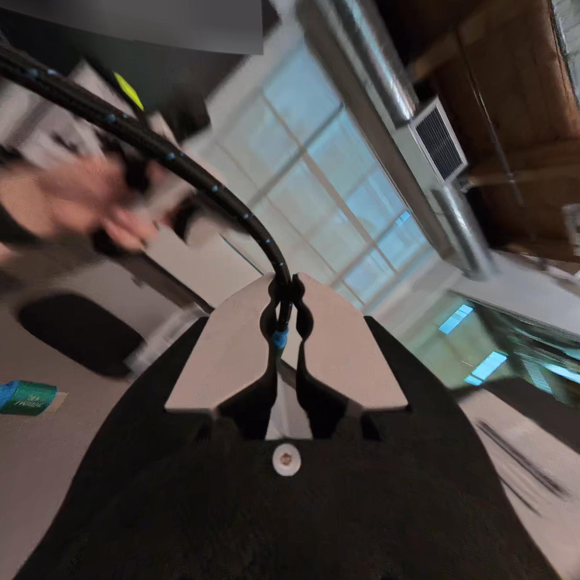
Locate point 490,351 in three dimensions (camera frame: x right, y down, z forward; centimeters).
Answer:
(387.0, 117.9, 469.1)

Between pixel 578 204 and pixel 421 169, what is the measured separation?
3.872 feet

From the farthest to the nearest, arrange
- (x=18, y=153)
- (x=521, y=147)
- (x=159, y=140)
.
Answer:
(x=521, y=147)
(x=18, y=153)
(x=159, y=140)

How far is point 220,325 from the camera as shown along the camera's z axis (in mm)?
91

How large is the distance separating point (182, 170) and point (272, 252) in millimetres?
44

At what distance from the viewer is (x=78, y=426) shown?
11.90 inches

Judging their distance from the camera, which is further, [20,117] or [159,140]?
[20,117]

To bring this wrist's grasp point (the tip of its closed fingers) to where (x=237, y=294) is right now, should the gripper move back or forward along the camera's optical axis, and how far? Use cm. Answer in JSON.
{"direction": "back", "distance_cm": 3.6}

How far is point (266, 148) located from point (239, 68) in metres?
0.707

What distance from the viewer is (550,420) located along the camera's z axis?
0.411m

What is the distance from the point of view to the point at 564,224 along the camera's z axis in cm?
262.3

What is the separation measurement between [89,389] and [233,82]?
3032mm

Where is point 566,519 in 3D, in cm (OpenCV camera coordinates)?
(34.4, 28.5, 30.3)

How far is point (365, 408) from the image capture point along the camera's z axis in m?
0.064

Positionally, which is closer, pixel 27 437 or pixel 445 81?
pixel 27 437

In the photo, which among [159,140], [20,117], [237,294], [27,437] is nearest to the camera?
[159,140]

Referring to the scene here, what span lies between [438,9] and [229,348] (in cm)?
325.2

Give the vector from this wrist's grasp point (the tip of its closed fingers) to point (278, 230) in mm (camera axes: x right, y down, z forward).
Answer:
(-144, -742, 2894)

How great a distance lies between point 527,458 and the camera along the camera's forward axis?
0.364m

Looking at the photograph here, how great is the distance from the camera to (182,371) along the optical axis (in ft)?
0.241

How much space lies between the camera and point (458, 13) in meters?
1.942

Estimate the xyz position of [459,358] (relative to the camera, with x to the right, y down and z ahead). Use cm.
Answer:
(318.4, 129.0, 456.9)

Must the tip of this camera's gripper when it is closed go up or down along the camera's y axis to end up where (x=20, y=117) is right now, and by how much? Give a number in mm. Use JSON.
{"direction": "up", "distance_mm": 411}

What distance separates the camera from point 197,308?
1.921 feet

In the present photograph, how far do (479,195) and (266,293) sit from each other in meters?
4.009

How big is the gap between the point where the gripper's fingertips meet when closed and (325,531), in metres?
0.115

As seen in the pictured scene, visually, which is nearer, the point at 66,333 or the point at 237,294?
the point at 237,294
